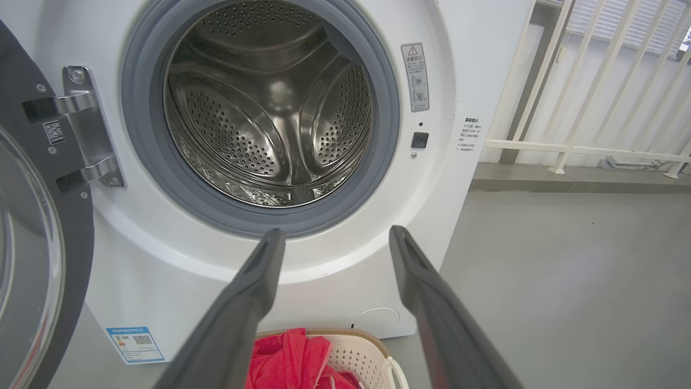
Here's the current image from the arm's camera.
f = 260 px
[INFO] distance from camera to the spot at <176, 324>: 0.434 meters
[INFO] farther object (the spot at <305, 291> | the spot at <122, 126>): the spot at <305, 291>
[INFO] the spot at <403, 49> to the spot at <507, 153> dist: 1.468 meters
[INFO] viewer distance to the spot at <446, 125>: 0.356 meters
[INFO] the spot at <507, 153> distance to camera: 1.490 meters
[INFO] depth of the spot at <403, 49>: 0.309 meters
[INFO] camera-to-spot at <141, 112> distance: 0.290 meters
